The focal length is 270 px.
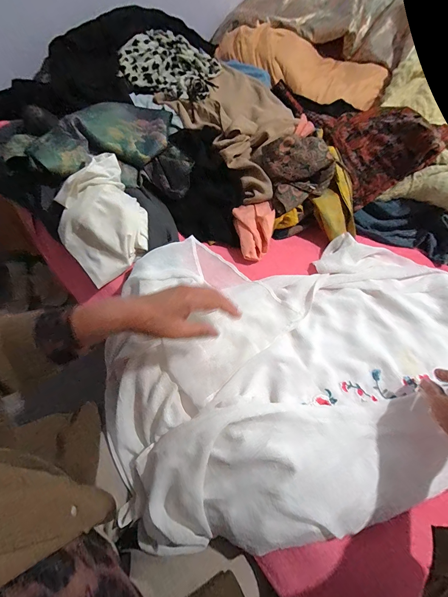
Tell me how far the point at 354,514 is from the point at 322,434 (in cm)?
9.4

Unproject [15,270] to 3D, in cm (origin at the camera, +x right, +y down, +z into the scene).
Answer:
(-76.0, -10.3, 97.6)

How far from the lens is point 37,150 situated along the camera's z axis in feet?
1.642

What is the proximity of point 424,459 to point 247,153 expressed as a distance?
66.6cm

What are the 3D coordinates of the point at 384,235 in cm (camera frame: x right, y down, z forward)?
(38.4, -15.2, 64.2)

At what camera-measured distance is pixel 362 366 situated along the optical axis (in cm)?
47.4

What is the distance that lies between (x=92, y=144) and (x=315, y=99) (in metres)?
0.678

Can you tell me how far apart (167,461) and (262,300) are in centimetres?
30.5

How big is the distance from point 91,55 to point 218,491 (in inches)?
42.82

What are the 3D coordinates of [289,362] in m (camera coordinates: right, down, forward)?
(0.109, 0.108, 0.448)

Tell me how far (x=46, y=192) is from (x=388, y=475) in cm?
78.7

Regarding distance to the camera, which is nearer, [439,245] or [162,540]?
[162,540]

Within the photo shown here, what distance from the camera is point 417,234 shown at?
63.6 centimetres

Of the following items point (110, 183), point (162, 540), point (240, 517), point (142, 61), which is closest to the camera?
point (240, 517)

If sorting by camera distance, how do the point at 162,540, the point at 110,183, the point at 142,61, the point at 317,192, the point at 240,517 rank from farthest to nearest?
the point at 142,61 > the point at 317,192 > the point at 110,183 > the point at 162,540 > the point at 240,517

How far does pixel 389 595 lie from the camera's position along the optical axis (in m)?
0.309

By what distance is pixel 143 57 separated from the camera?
71.2 cm

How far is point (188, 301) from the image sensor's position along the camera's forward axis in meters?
0.356

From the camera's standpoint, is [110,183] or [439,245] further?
[439,245]

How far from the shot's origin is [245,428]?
379 millimetres

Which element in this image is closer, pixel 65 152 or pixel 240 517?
pixel 240 517

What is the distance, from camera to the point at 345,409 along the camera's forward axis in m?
0.413

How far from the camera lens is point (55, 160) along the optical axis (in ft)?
1.683
